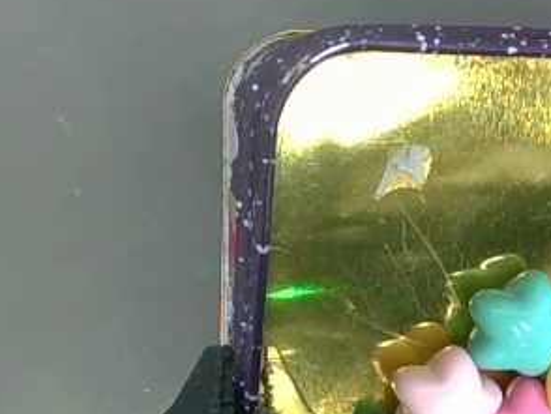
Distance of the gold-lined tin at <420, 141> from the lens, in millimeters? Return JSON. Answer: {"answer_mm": 151}
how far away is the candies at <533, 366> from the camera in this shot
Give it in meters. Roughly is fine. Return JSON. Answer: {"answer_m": 0.16}
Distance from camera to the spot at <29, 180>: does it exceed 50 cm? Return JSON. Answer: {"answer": false}
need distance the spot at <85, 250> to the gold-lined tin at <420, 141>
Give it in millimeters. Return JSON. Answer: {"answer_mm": 140}
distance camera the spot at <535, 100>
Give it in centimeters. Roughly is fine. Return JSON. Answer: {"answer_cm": 15}
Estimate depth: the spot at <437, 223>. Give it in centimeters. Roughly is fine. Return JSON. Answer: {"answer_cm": 16}
